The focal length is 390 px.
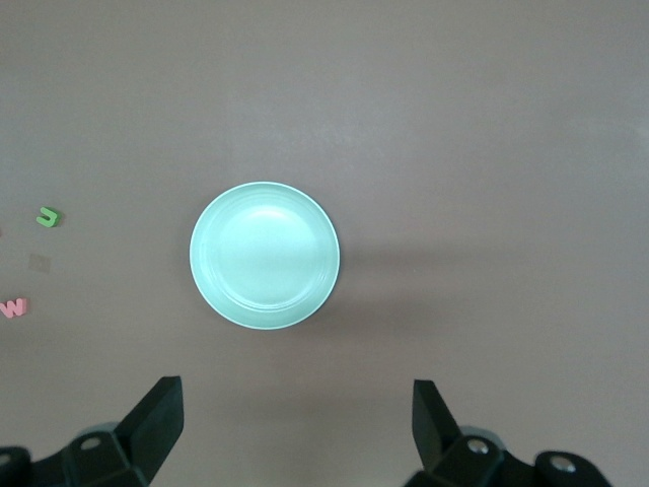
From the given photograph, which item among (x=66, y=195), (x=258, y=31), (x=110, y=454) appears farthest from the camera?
(x=66, y=195)

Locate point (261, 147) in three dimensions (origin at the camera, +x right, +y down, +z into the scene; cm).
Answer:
(-8.8, -13.0, 52.3)

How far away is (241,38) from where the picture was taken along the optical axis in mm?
503

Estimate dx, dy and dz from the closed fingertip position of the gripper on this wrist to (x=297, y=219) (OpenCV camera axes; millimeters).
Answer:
(-29, -94, 367)

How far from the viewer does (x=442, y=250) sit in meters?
0.537

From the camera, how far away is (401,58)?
50.4 centimetres

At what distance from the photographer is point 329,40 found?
502 millimetres

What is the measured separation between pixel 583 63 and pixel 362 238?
1.194ft

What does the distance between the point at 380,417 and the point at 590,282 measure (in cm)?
35.1

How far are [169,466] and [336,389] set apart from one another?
11.11 inches

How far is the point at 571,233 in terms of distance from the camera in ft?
1.743

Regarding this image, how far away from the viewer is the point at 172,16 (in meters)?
0.501

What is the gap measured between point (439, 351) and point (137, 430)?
50.0cm

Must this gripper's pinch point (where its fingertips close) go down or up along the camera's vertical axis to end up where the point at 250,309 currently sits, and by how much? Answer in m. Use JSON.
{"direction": "down", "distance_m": 0.030}

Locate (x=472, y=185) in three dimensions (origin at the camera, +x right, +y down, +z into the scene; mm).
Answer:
(194, -80, 524)

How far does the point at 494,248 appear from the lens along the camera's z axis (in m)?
0.535

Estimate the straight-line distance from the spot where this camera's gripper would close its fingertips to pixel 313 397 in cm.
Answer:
43.5

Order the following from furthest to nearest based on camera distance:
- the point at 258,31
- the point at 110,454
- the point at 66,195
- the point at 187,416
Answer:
the point at 187,416 > the point at 66,195 > the point at 258,31 > the point at 110,454

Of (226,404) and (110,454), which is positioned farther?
(226,404)

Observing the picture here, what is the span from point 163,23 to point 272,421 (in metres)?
0.565

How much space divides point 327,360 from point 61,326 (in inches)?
15.20

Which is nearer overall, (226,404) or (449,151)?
(449,151)

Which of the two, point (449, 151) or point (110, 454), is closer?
point (110, 454)

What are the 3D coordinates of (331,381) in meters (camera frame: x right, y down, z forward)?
(0.006, 0.197, 0.564)

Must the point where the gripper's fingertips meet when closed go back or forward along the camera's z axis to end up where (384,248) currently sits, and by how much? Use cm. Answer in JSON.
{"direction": "forward", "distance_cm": 37.4}

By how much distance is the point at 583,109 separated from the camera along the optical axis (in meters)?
0.510

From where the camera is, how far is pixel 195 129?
52.0cm
